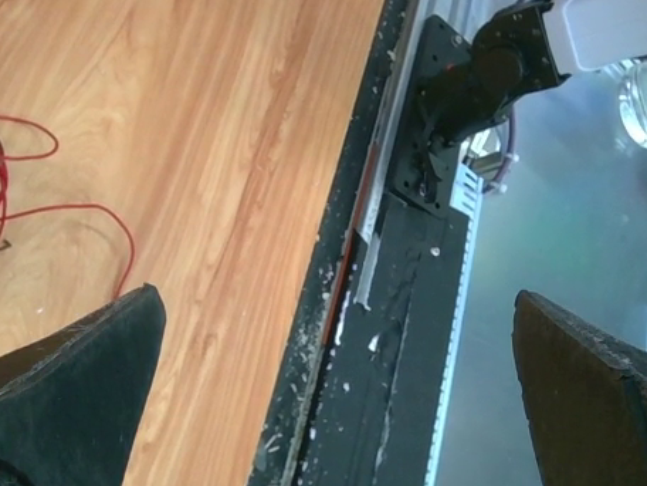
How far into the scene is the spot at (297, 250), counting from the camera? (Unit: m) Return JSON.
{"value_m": 0.458}
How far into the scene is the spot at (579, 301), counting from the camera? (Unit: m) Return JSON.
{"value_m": 0.673}
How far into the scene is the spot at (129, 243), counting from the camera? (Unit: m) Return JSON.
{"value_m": 0.381}
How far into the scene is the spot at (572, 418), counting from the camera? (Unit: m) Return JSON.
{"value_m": 0.110}
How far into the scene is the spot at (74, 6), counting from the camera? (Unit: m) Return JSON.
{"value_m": 0.384}
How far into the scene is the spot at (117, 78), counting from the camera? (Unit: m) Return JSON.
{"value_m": 0.393}
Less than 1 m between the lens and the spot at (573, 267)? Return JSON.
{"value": true}
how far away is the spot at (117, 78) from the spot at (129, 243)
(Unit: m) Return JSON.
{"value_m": 0.107}
